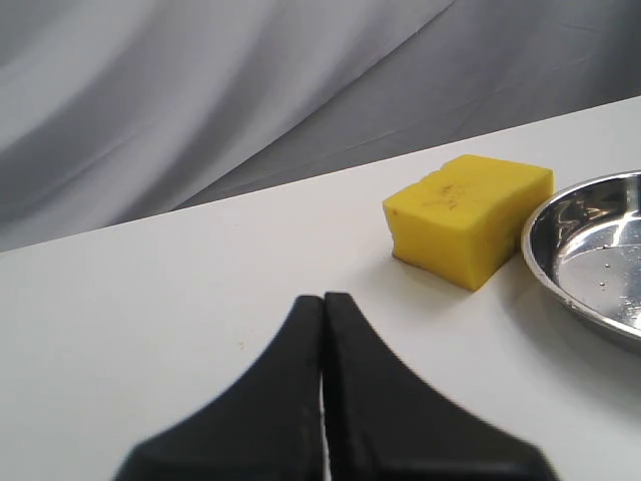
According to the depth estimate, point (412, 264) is 456 millimetres from the camera.
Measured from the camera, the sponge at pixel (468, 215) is 394 millimetres away.
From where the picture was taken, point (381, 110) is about 1149 millimetres away.
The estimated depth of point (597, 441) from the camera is 277 millimetres.
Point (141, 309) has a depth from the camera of 500 millimetres.
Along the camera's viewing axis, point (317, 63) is 1072 millimetres out.
